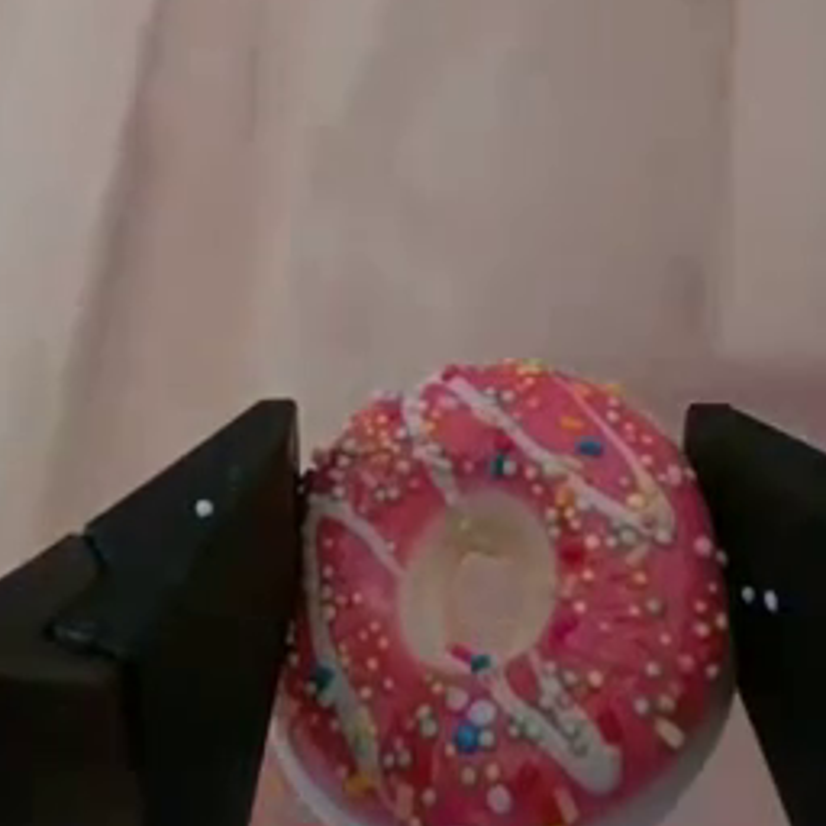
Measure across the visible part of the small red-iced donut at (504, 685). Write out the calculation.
Physical size ≈ 3.6 cm
Edge pixels: (301, 603), (721, 603)
Size in pixels = 721 - 301 = 420 px
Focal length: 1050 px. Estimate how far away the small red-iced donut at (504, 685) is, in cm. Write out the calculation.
Depth = focal length · physical size / size in pixels = 1050 · 3.6 / 420 = 9.0 cm
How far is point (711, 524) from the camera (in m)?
0.096
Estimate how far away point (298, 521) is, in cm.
9.8
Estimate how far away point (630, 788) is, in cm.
8.3
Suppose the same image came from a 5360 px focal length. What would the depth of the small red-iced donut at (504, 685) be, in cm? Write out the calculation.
Depth = focal length · physical size / size in pixels = 5360 · 3.6 / 420 = 45.9 cm
